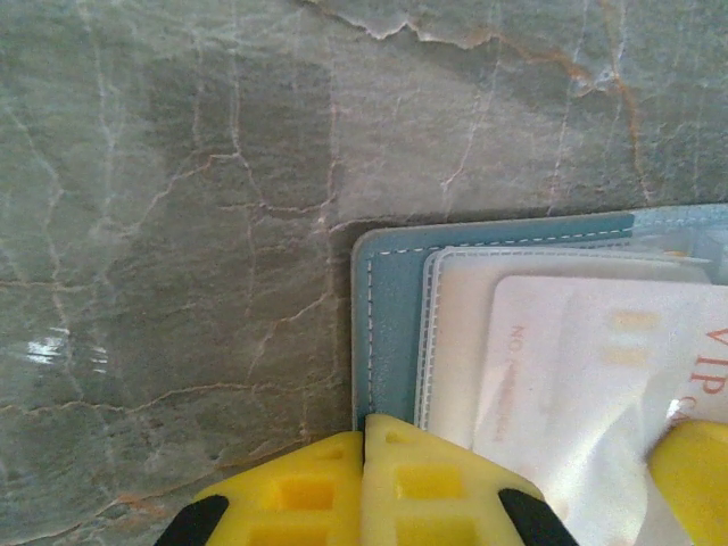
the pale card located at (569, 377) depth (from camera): 9.2 cm.
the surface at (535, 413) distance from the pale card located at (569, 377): 1.0 cm.
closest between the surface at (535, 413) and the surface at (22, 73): The surface at (22, 73).
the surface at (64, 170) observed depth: 6.8 cm.
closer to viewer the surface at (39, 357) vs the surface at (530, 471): The surface at (39, 357).
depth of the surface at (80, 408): 8.0 cm.
